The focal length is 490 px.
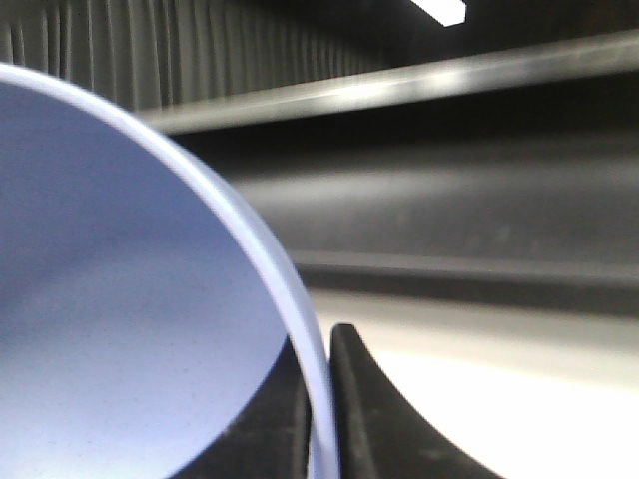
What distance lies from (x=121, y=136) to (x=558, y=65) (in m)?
0.21

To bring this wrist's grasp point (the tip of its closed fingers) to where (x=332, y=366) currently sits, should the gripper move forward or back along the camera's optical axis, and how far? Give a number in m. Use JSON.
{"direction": "back", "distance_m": 0.022}

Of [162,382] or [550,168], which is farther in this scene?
[550,168]

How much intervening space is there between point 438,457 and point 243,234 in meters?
0.05

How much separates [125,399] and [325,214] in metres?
0.23

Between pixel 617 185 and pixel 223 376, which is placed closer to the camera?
pixel 223 376

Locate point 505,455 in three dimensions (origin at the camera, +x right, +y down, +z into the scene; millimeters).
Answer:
(121, 151, 328)

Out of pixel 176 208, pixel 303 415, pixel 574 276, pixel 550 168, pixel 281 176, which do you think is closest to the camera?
pixel 303 415

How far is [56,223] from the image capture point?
0.476 feet

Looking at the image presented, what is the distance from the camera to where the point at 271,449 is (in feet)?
0.22

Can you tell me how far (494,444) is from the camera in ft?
1.09

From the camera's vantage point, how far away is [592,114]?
264mm

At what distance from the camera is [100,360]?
15.3cm

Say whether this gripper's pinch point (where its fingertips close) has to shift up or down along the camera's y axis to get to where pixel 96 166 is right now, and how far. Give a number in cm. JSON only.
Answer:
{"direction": "up", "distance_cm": 4.9}

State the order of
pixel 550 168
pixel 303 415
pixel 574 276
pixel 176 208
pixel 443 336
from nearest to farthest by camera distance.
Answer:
pixel 303 415 < pixel 176 208 < pixel 574 276 < pixel 550 168 < pixel 443 336

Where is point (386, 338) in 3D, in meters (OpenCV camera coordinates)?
(0.049, 0.085, 0.378)

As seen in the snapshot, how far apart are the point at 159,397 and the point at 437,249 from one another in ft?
0.69

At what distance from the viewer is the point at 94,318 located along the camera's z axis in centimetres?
15.3

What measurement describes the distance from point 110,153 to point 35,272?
5.4 centimetres

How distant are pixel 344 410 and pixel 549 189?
256 millimetres

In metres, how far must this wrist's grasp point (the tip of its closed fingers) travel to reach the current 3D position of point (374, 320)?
0.27

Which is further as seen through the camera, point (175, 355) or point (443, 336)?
point (443, 336)

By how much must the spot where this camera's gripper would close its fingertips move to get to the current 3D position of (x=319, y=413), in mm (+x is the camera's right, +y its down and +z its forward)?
(-1, 0, -32)

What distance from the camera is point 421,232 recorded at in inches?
12.81

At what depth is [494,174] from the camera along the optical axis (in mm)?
311

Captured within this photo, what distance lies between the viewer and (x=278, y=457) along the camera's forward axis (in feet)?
0.21

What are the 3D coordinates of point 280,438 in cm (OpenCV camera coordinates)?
(-0.6, 3.0, 7.0)
